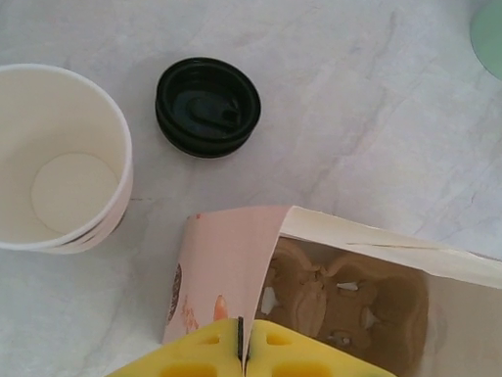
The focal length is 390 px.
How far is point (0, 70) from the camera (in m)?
0.178
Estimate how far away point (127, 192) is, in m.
0.203
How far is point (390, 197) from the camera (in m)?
0.387
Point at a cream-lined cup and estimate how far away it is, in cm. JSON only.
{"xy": [34, 174], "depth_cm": 26.9}
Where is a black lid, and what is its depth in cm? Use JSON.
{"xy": [205, 101], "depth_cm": 34.2}
